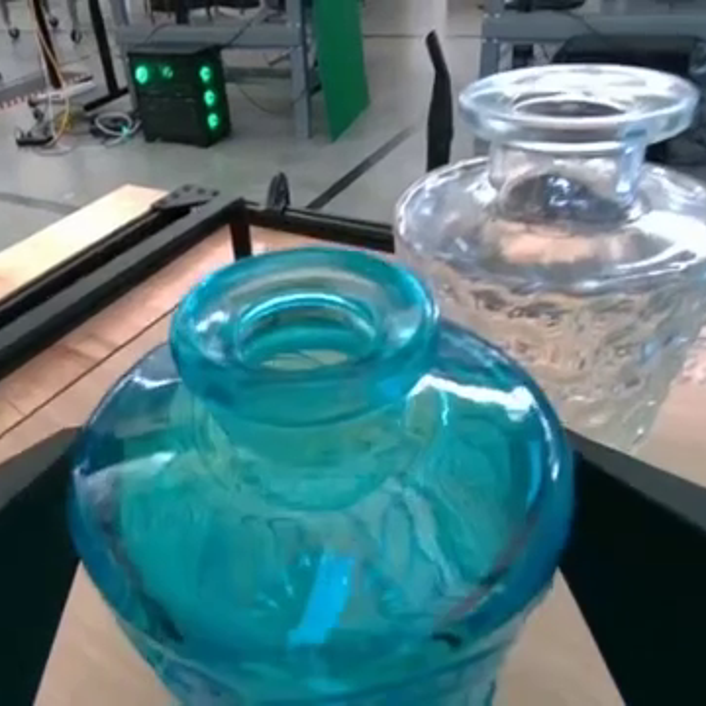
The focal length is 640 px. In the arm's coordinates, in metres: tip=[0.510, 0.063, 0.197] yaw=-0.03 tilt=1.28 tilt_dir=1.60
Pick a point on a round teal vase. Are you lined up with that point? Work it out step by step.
Round teal vase: pixel (318, 471)
Where the gripper would land if lowered straight down: (328, 456)
Offset right in the picture ≈ 0.000 m
Offset up in the picture ≈ -0.023 m
Picture right, in the arm's axes = (cos(yaw), sin(yaw)) = (cos(-0.03), sin(-0.03)) = (1.000, -0.030)
Picture up, in the arm's axes = (-sin(yaw), cos(yaw)) = (0.030, 1.000)
Move = offset right * picture right + offset up * picture up = 0.000 * (1.000, -0.030) + (-0.023) * (0.030, 1.000) = (-0.001, -0.023) m
New position = tip + move = (0.510, 0.063) + (-0.001, -0.023) = (0.509, 0.040) m
Distance to move = sqrt((-0.001)^2 + (-0.023)^2) = 0.023 m
Lined up (within 0.02 m)? 0.023 >= 0.02, so no
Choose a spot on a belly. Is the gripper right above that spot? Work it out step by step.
Belly: pixel (102, 518)
Where the gripper would land if lowered straight down: (328, 456)
Offset right in the picture ≈ -0.029 m
Offset up in the picture ≈ -0.024 m
Picture right, in the arm's axes = (cos(yaw), sin(yaw)) = (cos(-0.03), sin(-0.03)) = (1.000, -0.030)
Picture up, in the arm's axes = (-sin(yaw), cos(yaw)) = (0.030, 1.000)
Move = offset right * picture right + offset up * picture up = -0.029 * (1.000, -0.030) + (-0.024) * (0.030, 1.000) = (-0.030, -0.023) m
New position = tip + move = (0.510, 0.063) + (-0.030, -0.023) = (0.480, 0.040) m
Distance to move = sqrt((-0.030)^2 + (-0.023)^2) = 0.038 m
Lined up (within 0.02 m)? 0.038 >= 0.02, so no
